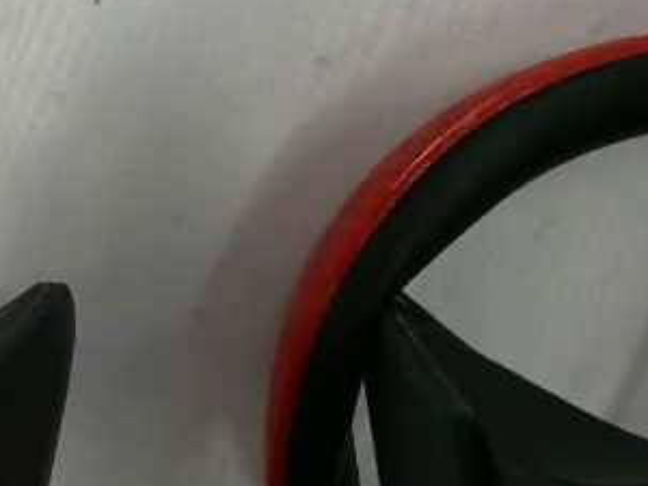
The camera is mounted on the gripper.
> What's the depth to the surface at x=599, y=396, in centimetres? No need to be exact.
roughly 18 centimetres
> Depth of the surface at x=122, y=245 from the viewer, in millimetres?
roughly 155 millimetres
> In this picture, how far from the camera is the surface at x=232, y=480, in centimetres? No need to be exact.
roughly 17 centimetres
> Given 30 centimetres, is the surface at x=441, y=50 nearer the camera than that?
yes
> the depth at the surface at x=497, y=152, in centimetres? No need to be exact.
roughly 14 centimetres
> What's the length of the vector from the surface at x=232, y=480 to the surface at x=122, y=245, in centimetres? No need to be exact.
roughly 5 centimetres
